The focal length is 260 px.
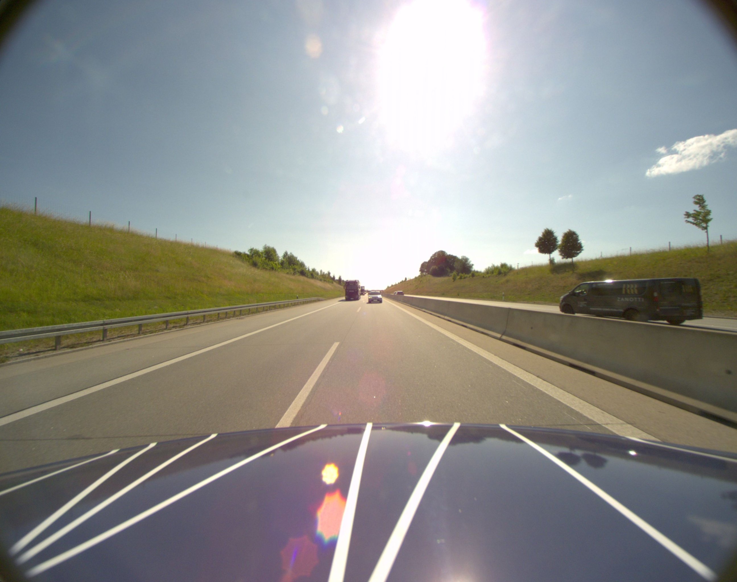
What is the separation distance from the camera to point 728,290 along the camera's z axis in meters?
7.84

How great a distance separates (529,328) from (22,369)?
12723 millimetres

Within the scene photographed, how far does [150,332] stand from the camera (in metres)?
11.2

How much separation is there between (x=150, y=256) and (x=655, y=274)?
137ft

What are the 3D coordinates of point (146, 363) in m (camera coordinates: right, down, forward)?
(-5.64, 1.77, 6.55)

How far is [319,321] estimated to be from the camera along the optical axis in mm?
14948

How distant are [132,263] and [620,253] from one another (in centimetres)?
5024

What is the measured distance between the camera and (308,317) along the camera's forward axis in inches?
688

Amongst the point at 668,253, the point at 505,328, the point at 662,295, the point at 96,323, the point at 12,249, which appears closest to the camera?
the point at 505,328

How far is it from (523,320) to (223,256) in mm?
44214

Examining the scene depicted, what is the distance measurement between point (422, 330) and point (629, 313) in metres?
8.91

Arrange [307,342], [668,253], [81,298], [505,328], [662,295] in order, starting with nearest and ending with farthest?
[505,328] < [307,342] < [662,295] < [81,298] < [668,253]

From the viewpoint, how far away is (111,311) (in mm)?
11842

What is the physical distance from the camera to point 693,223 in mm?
21369

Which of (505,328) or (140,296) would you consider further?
(140,296)

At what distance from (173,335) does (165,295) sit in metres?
6.76

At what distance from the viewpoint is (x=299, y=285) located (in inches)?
2060

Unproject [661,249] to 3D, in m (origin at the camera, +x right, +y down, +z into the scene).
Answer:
(30.64, -4.69, 27.16)

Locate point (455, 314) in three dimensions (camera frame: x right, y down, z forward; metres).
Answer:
(4.13, 1.01, 12.49)

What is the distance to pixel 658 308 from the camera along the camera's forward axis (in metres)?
9.76

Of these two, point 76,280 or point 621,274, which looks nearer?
point 76,280

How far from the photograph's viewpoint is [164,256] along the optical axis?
24.8m

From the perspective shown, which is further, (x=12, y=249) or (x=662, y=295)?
(x=12, y=249)
